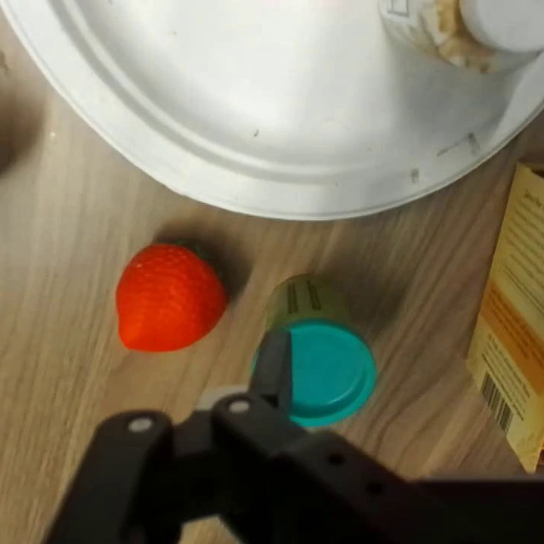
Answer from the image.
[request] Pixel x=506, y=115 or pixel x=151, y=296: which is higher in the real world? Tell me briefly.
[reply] Pixel x=151, y=296 is higher.
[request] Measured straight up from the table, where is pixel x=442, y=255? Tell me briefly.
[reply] It's 0 millimeters up.
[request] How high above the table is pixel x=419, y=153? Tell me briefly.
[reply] Its height is 17 millimeters.
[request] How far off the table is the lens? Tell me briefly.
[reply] The camera is at 232 millimeters.
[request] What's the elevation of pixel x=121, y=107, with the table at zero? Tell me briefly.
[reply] Its height is 20 millimeters.
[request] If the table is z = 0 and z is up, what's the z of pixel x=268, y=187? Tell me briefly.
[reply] It's 19 millimeters up.
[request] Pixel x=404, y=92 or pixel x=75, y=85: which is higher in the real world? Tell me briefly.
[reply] It's pixel x=75, y=85.
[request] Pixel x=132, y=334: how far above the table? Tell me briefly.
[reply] It's 45 millimeters up.
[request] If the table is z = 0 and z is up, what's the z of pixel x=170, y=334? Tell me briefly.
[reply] It's 43 millimeters up.
